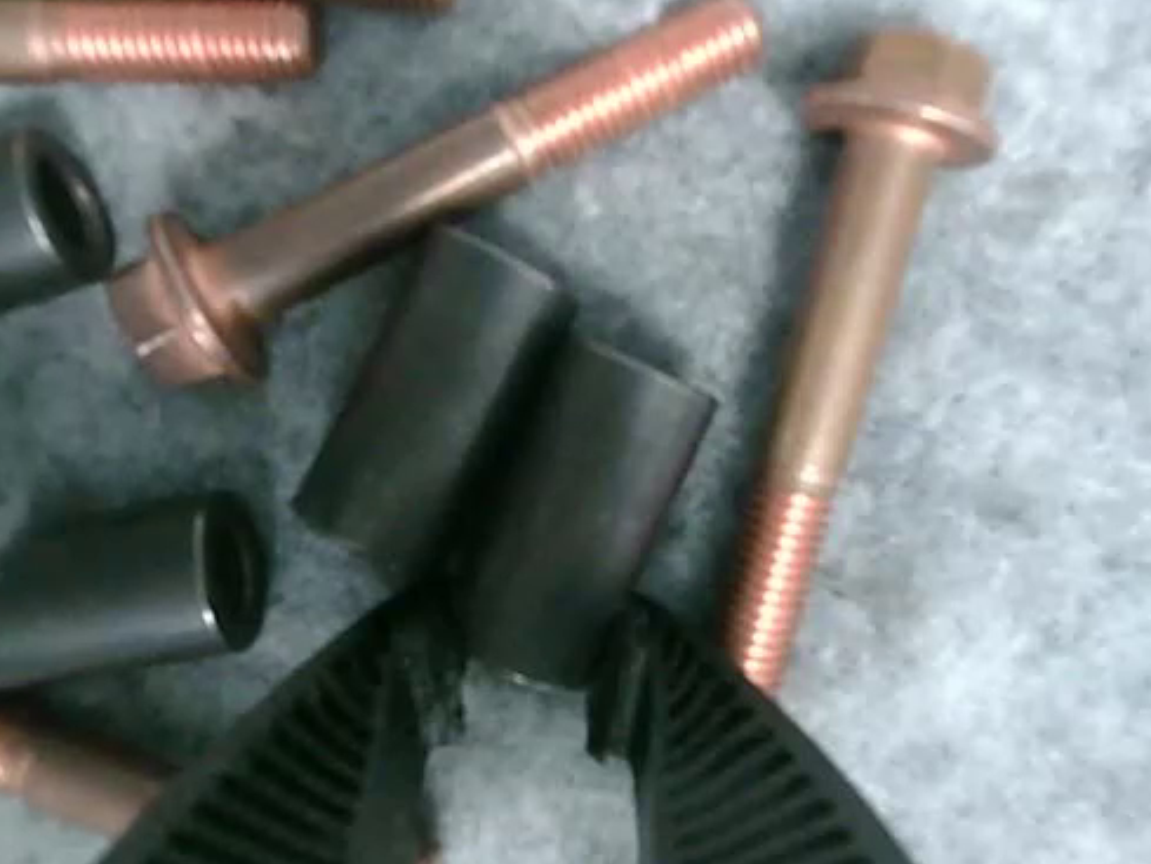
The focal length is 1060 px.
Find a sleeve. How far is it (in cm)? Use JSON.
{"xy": [591, 495], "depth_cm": 11.4}
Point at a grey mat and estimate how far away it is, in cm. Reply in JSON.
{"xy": [1121, 566], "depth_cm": 12.8}
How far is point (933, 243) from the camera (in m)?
0.126
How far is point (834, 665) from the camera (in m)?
0.132
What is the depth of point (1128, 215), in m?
0.124
